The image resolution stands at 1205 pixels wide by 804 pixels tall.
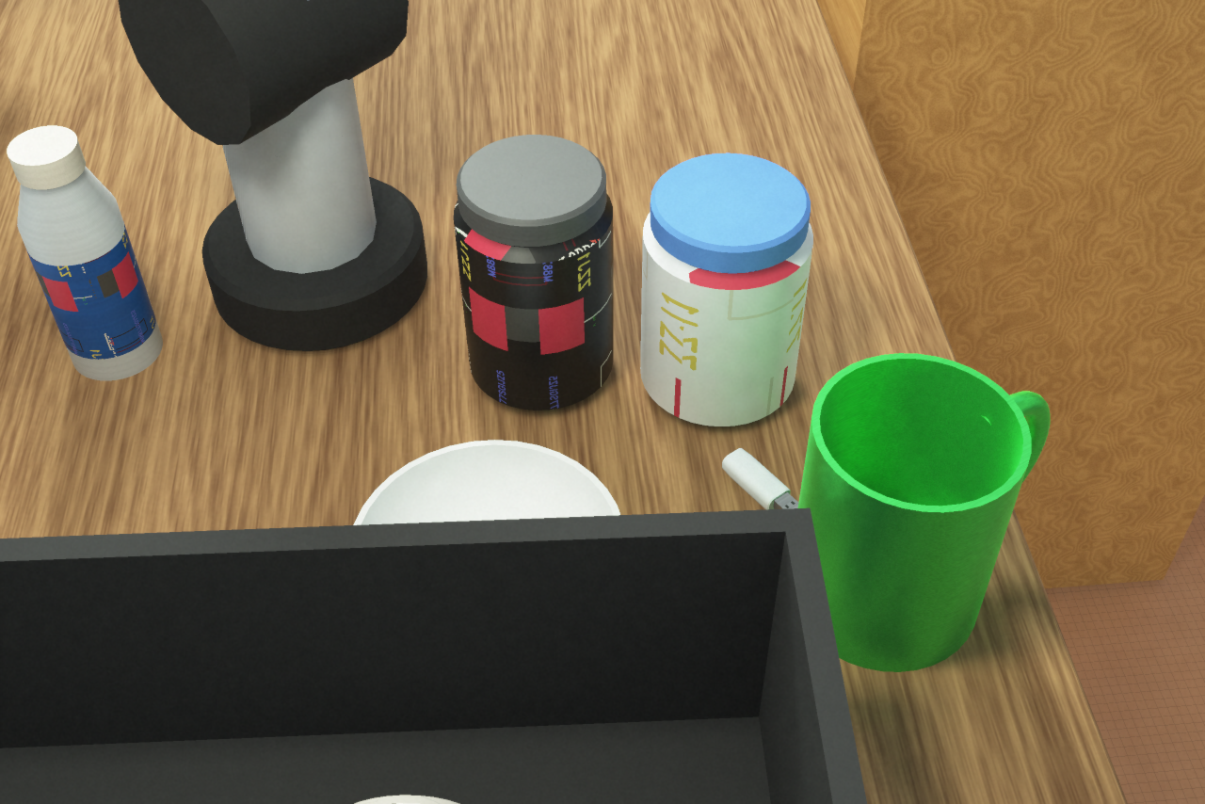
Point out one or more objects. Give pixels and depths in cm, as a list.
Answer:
- bottle [83, 257]: 61.4 cm

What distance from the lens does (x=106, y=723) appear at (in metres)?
0.514

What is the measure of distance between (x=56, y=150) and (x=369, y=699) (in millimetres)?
282

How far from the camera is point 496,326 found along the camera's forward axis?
0.611 m

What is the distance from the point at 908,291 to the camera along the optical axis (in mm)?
710

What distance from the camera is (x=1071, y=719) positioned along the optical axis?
0.533m

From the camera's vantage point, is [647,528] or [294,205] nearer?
[647,528]

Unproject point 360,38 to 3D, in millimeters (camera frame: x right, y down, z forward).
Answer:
(-108, -161, 597)

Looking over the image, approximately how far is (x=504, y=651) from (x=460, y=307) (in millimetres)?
259

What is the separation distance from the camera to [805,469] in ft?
1.714

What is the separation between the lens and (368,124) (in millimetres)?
820

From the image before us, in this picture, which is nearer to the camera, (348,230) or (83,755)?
(83,755)

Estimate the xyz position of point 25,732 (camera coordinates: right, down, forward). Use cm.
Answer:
(-22.1, 12.7, 51.7)

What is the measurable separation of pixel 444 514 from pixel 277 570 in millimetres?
150

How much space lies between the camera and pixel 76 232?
1.988ft

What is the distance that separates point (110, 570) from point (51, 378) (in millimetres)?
258

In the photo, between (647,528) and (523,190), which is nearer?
(647,528)

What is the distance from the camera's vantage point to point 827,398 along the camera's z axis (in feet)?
1.703
